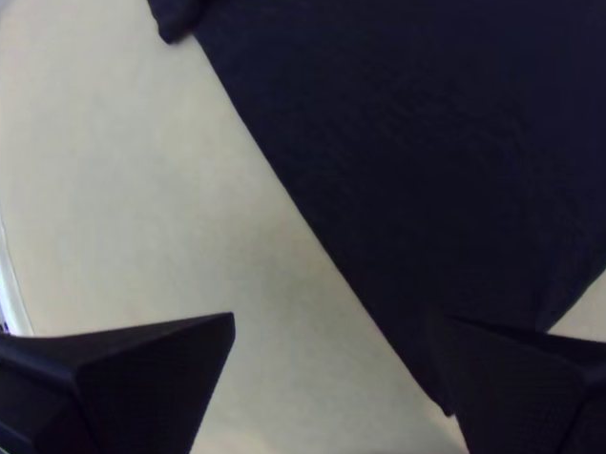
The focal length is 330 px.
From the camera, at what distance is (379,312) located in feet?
0.525

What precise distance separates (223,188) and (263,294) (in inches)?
2.37

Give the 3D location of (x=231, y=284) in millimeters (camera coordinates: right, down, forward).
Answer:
(-39, 31, 172)

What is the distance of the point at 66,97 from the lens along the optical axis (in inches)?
7.73

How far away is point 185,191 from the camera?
177 millimetres

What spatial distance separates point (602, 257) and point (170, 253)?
259 mm

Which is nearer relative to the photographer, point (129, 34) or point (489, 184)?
point (489, 184)

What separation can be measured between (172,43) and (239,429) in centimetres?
24.8

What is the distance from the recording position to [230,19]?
17.2cm

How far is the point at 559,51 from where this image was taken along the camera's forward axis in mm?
143

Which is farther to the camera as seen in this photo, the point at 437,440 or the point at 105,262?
the point at 105,262

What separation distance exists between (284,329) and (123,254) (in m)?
0.110

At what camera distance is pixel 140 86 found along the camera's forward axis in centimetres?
18.4

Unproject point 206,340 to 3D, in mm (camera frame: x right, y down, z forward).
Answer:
(-28, 32, 88)

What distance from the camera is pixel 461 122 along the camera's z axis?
154mm

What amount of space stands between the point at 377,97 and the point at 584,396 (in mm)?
159

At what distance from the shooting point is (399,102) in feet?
0.520

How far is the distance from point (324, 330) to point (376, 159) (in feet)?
0.300

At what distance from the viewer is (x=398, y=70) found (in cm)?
15.8

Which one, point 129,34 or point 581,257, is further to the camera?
point 129,34

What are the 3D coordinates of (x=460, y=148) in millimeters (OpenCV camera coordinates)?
(81, -42, 155)
